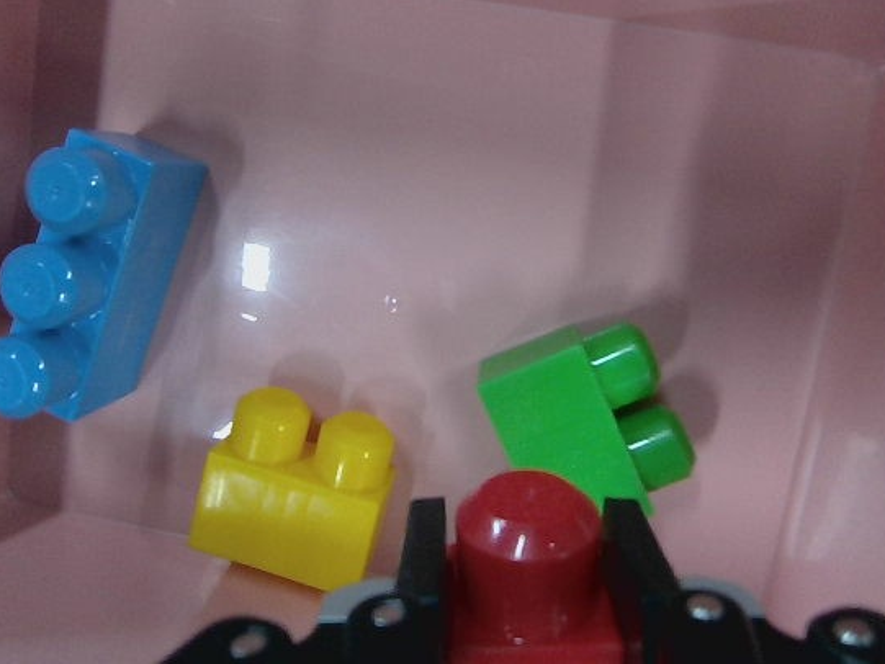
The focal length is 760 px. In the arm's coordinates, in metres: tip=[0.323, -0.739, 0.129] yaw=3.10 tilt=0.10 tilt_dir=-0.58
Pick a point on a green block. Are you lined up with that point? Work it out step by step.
Green block: at (553, 393)
Where the gripper would land: (523, 545)
Error right in the image ≈ 0.008 m
Error up in the image ≈ 0.012 m
Image right, in the arm's axes = (cos(yaw), sin(yaw)) = (cos(3.10), sin(3.10)) = (-0.999, 0.042)
Image up, in the arm's axes = (-sin(yaw), cos(yaw)) = (-0.042, -0.999)
Move = error right × image right + error up × image up = 0.008 × (-0.999, 0.042) + 0.012 × (-0.042, -0.999) = (-0.008, -0.012) m
New position = tip + move = (0.323, -0.739) + (-0.008, -0.012) = (0.315, -0.751) m
Distance to move = √((-0.008)² + (-0.012)²) = 0.014 m
Lined up (within 0.02 m)? 0.014 < 0.02, so yes
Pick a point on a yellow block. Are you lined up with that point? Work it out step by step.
Yellow block: at (288, 507)
Where the gripper would land: (523, 545)
Error right in the image ≈ -0.083 m
Error up in the image ≈ -0.029 m (measured parallel to the ground, though from here the point appears above the landing spot)
Image right, in the arm's axes = (cos(yaw), sin(yaw)) = (cos(3.10), sin(3.10)) = (-0.999, 0.042)
Image up, in the arm's axes = (-sin(yaw), cos(yaw)) = (-0.042, -0.999)
Move = error right × image right + error up × image up = -0.083 × (-0.999, 0.042) + (-0.029) × (-0.042, -0.999) = (0.084, 0.025) m
New position = tip + move = (0.323, -0.739) + (0.084, 0.025) = (0.407, -0.714) m
Distance to move = √(0.084² + 0.025²) = 0.088 m
Lined up (within 0.02 m)? 0.088 ≥ 0.02, so no
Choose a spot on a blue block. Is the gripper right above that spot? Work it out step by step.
Blue block: at (113, 197)
Where the gripper would land: (523, 545)
Error right in the image ≈ -0.126 m
Error up in the image ≈ 0.078 m
Image right, in the arm's axes = (cos(yaw), sin(yaw)) = (cos(3.10), sin(3.10)) = (-0.999, 0.042)
Image up, in the arm's axes = (-sin(yaw), cos(yaw)) = (-0.042, -0.999)
Move = error right × image right + error up × image up = -0.126 × (-0.999, 0.042) + 0.078 × (-0.042, -0.999) = (0.123, -0.083) m
New position = tip + move = (0.323, -0.739) + (0.123, -0.083) = (0.446, -0.822) m
Distance to move = √(0.123² + (-0.083)²) = 0.148 m
Lined up (within 0.02 m)? 0.148 ≥ 0.02, so no
